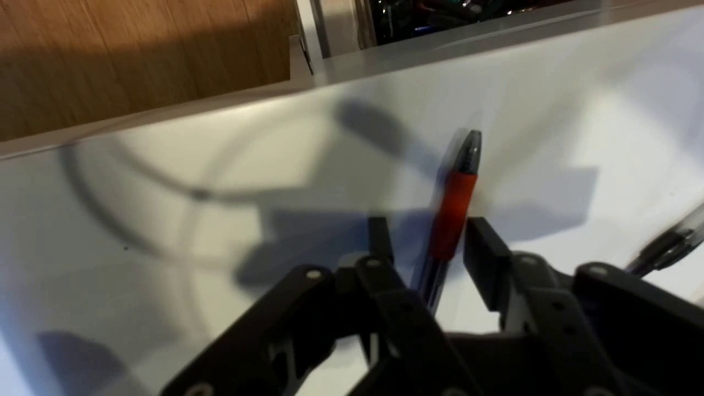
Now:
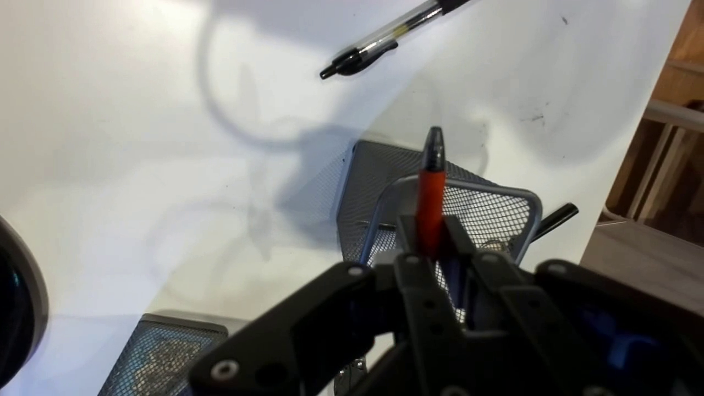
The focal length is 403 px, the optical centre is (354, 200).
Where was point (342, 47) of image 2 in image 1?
[654, 232]
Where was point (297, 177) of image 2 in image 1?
hidden
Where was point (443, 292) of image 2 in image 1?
on the gripper
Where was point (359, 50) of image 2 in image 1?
[686, 236]
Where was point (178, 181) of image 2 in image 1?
out of view
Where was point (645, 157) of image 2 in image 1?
out of view
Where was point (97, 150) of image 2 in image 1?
out of view
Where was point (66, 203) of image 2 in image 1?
out of view
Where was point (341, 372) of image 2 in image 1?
on the gripper
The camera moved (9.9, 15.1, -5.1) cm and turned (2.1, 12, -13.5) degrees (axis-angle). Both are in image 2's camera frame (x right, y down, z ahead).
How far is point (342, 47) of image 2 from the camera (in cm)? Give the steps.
In image 1: (654, 232)
Lens distortion: small
With the camera's turn undone = (654, 232) rotated by (-2.1, -12, 13.5) degrees = (526, 295)
Parallax in y = 295 - 47 = 248 px
Pixels from centre = 295 - 200 = 95 px
Depth = (focal length * move down - pixels from centre * move ahead) / parallax = (403 * 15.1 - 95 * (-5.1)) / 248 = (6085.3 - (-484.5)) / 248 = 6569.8 / 248 = 26.5 cm
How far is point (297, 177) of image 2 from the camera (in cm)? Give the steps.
In image 1: hidden, so can't triangulate
Estimated depth: about 29.7 cm
